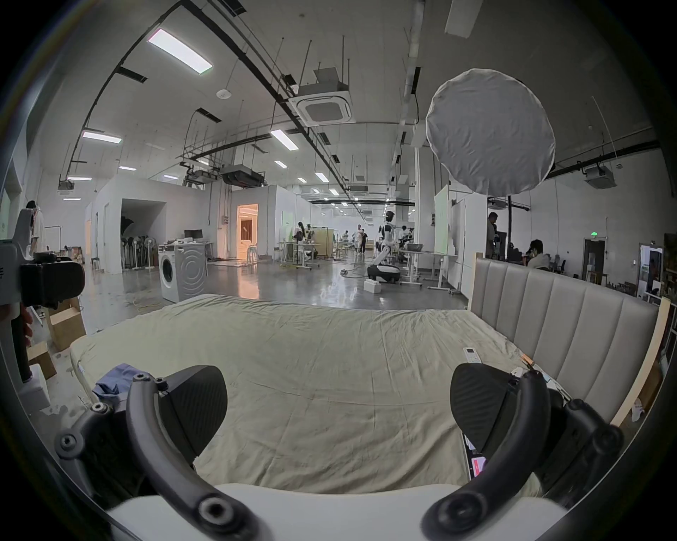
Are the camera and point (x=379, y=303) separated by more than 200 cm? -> yep
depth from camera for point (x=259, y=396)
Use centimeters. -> 45.2
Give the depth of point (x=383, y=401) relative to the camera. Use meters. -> 0.464
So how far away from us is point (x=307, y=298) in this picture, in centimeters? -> 312.7
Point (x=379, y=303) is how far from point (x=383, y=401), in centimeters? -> 247.3
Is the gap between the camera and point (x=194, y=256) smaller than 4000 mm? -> yep
